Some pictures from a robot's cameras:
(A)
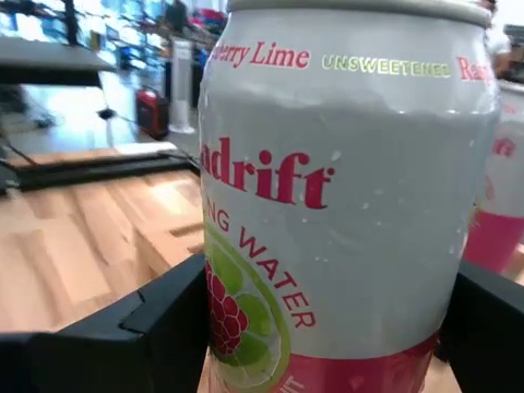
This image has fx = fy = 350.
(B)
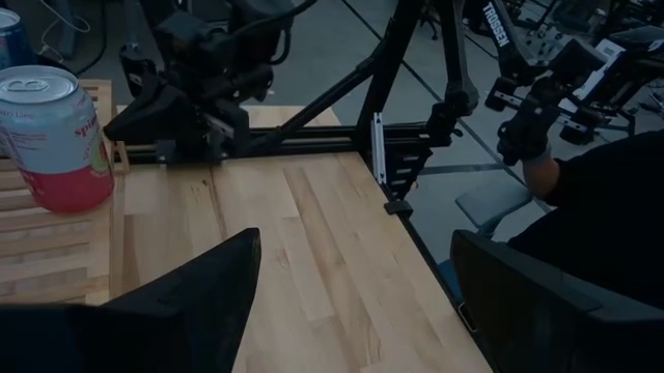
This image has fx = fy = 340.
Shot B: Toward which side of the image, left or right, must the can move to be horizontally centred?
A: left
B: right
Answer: B
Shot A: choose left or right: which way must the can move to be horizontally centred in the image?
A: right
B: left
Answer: B
